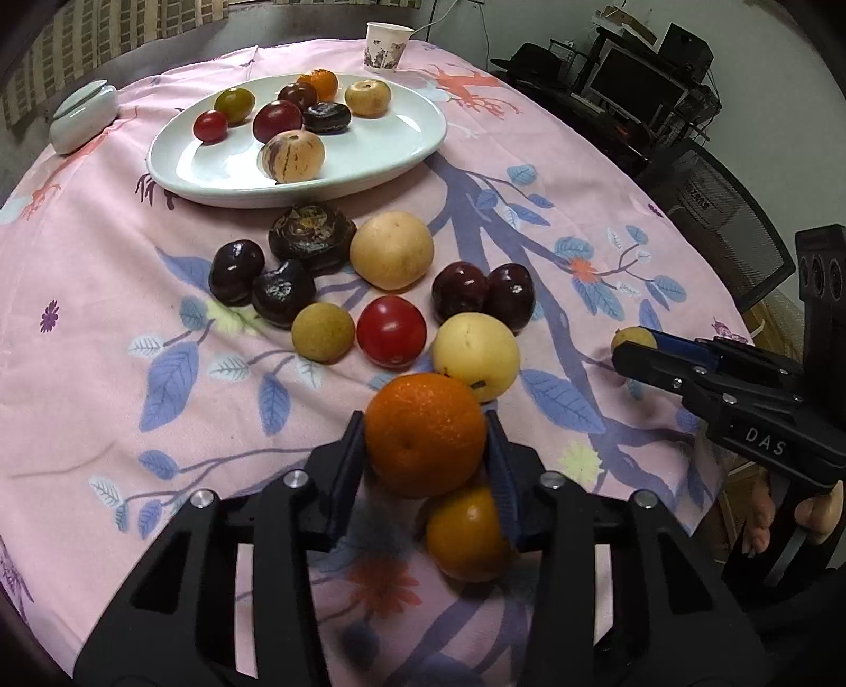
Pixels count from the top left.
[request] With respect to the white oval plate at pixel <374, 151>, what is the relative position of the pink patterned cloth at pixel <154, 356> along the camera's left/right, up/down and forward/back axes? In centimeters, please. Use signs: + is right and up and forward.
[reply] [-9.6, -16.1, -11.1]
[request] Is a gripper opening of 4 centimeters wide enough to fit around the tan speckled fruit at pixel <321, 330>? True or false?
[reply] True
[request] Direction in the image for moving the tan speckled fruit at pixel <321, 330> to the white oval plate at pixel <374, 151>? Answer up or down.
[reply] up
[request] Is the tan speckled fruit at pixel <321, 330> supposed to come closer to the camera or go farther from the camera to get to the white oval plate at pixel <374, 151>?
[reply] farther
